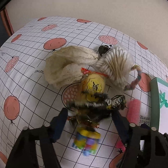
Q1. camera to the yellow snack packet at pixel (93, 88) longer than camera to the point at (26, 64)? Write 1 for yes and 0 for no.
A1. 0

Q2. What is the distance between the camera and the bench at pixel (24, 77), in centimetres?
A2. 15.9 centimetres

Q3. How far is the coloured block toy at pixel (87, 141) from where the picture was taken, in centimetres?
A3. 9.0 centimetres

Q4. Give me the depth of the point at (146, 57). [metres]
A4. 0.228 metres

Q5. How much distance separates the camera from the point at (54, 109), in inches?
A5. 5.4 inches

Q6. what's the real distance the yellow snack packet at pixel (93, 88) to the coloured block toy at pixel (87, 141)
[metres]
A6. 0.083 metres

